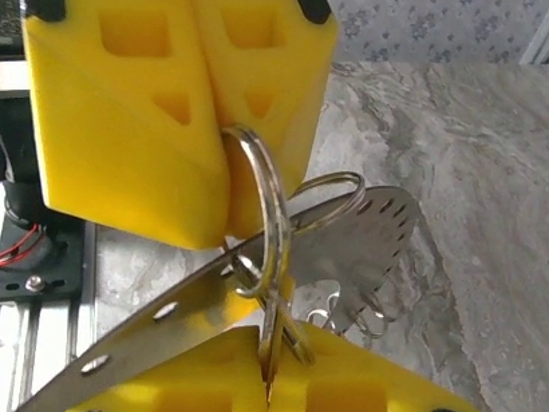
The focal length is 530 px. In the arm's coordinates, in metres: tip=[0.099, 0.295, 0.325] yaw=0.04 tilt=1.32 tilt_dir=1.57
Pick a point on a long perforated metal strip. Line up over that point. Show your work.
Long perforated metal strip: pixel (138, 332)
Spot straight below the gripper: (267, 353)
Gap right in the image ≈ -0.022 m
Gap up in the image ≈ -0.004 m
Image right, in the arm's axes = (cos(yaw), sin(yaw)) = (cos(0.04), sin(0.04)) = (0.999, 0.040)
Image up, in the arm's axes = (-sin(yaw), cos(yaw)) = (-0.040, 0.999)
Move = gap right × image right + gap up × image up = -0.022 × (0.999, 0.040) + (-0.004) × (-0.040, 0.999) = (-0.022, -0.005) m
Target = tip + move = (0.099, 0.295) + (-0.022, -0.005) = (0.077, 0.290) m
Distance to move = √((-0.022)² + (-0.005)²) = 0.023 m
Lined up before moving (within 0.02 m)? 0.023 ≥ 0.02, so no
